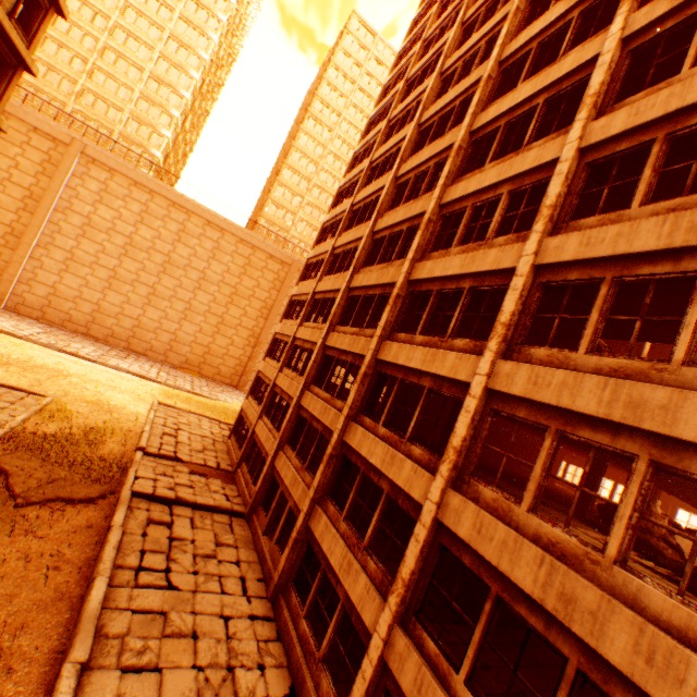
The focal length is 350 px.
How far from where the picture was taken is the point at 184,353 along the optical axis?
41562 millimetres

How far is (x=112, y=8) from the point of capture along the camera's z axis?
42.7 m

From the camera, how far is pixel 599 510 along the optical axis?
38.9 feet

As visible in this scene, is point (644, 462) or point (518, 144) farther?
point (518, 144)

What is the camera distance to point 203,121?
6506 centimetres

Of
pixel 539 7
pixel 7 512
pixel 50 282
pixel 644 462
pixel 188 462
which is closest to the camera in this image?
pixel 644 462

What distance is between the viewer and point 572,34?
33.9 feet

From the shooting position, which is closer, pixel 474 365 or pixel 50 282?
pixel 474 365

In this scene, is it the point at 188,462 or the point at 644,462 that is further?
the point at 188,462

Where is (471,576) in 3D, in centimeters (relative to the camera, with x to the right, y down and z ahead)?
(399, 742, 1134)

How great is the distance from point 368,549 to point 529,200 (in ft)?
36.9

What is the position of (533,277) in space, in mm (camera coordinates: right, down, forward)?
(4221, -1631, 7969)

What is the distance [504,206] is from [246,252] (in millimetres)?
38382

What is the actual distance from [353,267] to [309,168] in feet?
150

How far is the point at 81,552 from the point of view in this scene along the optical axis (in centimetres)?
1077

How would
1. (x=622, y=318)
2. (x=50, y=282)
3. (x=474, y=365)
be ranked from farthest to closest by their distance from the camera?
(x=50, y=282) → (x=474, y=365) → (x=622, y=318)

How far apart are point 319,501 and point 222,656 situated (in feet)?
14.9

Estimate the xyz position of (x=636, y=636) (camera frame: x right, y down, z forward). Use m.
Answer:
(3.56, 3.56, 4.30)

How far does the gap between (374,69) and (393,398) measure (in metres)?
67.1

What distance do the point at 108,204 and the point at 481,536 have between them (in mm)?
45441

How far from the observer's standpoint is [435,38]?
21328 mm

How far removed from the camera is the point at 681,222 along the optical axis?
5699mm

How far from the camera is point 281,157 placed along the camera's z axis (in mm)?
62281
